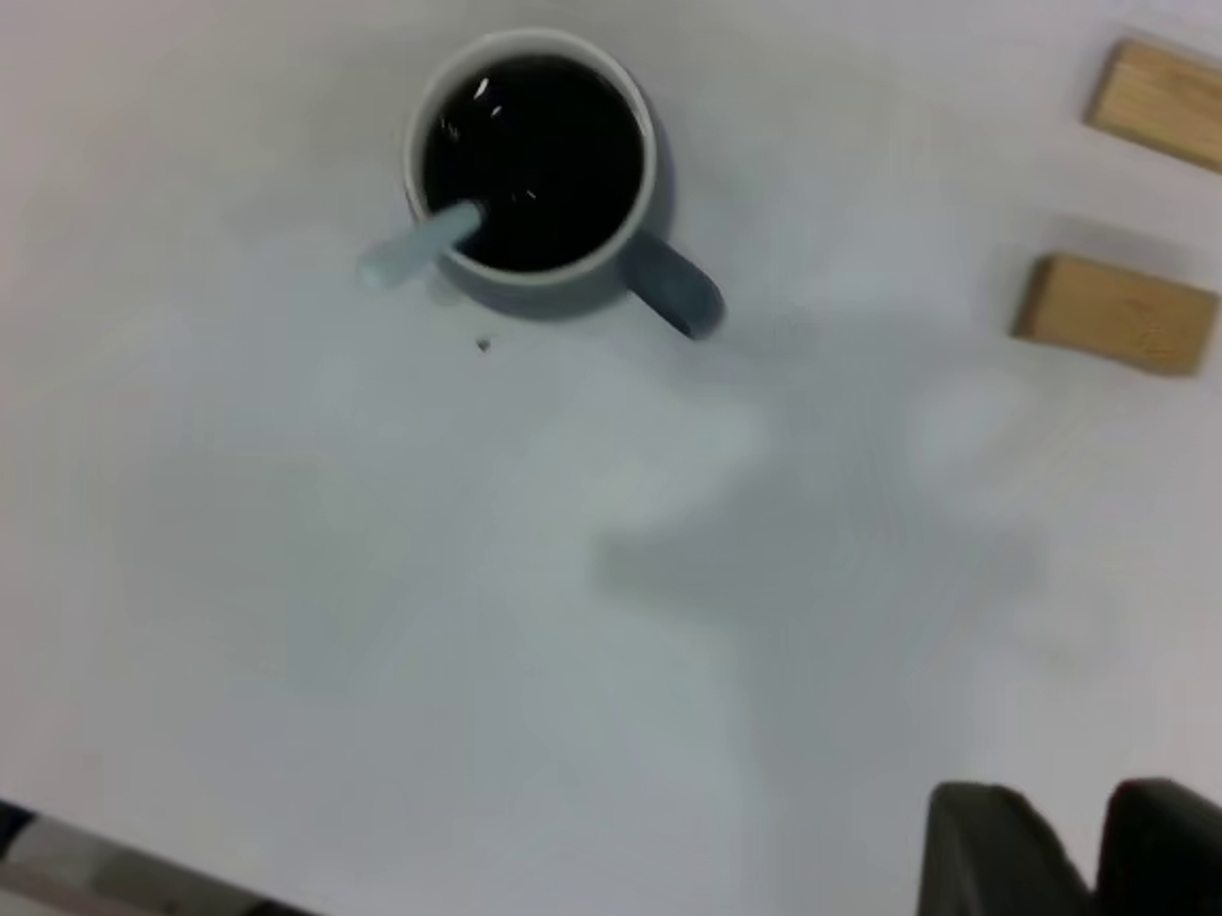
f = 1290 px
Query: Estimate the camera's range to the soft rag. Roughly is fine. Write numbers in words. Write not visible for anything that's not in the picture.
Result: not visible
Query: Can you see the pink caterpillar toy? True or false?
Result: false
Query: Give the pixel coordinates of the coffee. Write not visible for anything that's not in the picture.
Result: 538,160
Query: Locate the cup with one point. Write not visible for anything that's not in the picture.
Result: 672,281
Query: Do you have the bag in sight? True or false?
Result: false
Query: Point to the spoon. Write not visible for anything that's not in the picture.
Result: 415,245
